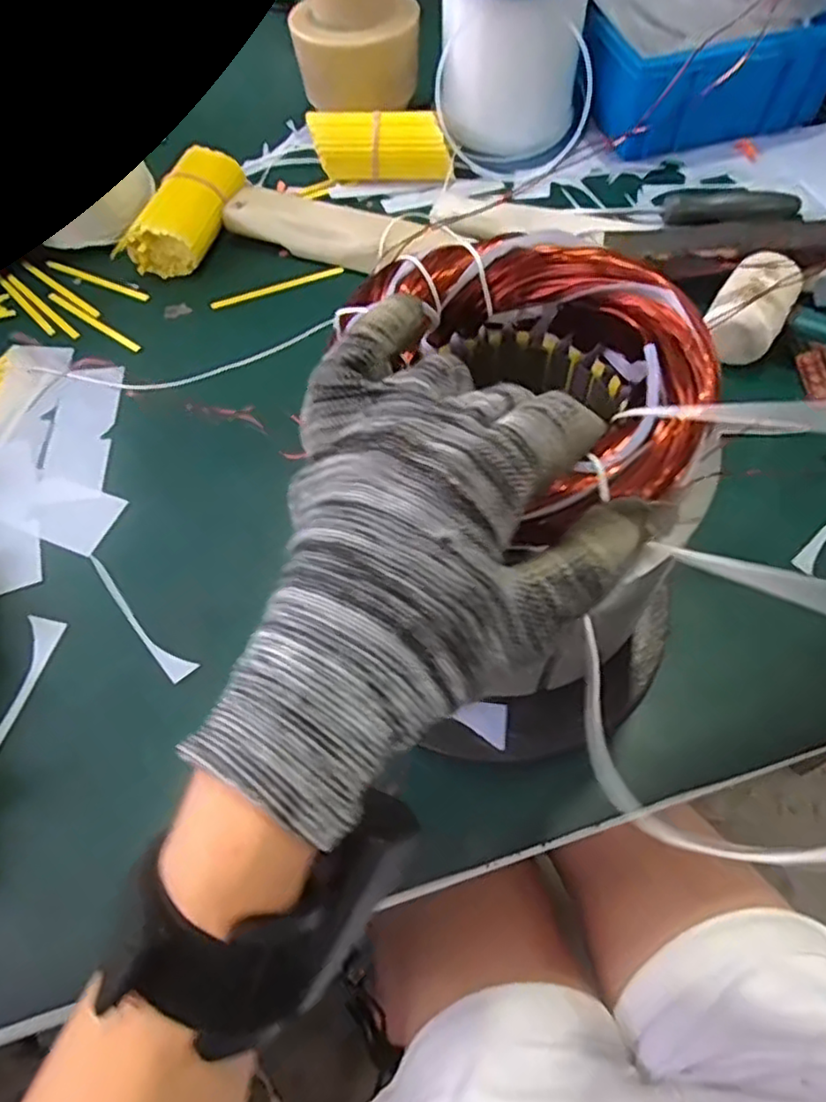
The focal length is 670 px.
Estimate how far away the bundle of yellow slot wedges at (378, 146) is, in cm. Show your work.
Endpoints: (314, 148), (447, 147)
Physical size: about 11.7 cm
Size in the image = sqrt((447 - 314)^2 + (148 - 147)^2) = 133 px
Distance from the camera = focal length * physical size / size in the image = 670 * 11.7 / 133 = 58.9 cm
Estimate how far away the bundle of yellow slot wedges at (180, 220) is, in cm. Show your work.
Endpoints: (228, 155), (142, 275)
Physical size: about 12.2 cm
Size in the image = sqrt((228 - 142)^2 + (275 - 155)^2) = 148 px
Distance from the camera = focal length * physical size / size in the image = 670 * 12.2 / 148 = 55.2 cm
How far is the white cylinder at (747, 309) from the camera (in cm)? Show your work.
Endpoints: (791, 259), (720, 362)
Physical size: about 8.6 cm
Size in the image = sqrt((791 - 720)^2 + (362 - 259)^2) = 125 px
Distance from the camera = focal length * physical size / size in the image = 670 * 8.6 / 125 = 46.1 cm
